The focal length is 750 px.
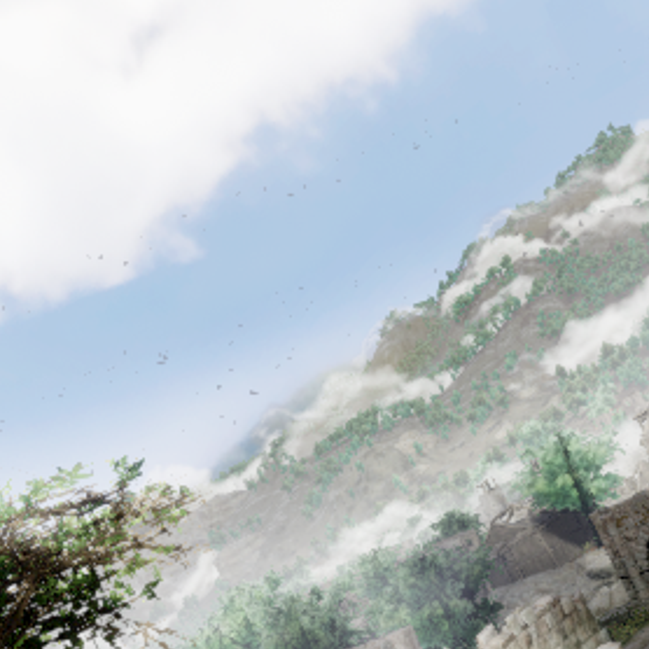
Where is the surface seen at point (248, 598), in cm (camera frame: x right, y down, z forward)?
(-532, 1964, 5060)

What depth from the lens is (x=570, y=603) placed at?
18312 mm

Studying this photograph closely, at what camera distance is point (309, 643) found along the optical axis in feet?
132

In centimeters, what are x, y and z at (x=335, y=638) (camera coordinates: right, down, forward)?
(61, 1777, 3943)

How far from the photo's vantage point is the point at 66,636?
125 inches

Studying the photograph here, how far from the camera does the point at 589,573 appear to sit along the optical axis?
64037 mm

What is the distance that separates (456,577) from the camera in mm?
38057

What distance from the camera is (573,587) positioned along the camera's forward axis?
2593 inches

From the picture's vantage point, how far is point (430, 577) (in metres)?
37.8

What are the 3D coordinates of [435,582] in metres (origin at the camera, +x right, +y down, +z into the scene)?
(5.90, 13.75, 37.26)

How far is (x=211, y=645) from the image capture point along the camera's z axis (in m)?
48.7

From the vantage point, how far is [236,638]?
164 feet
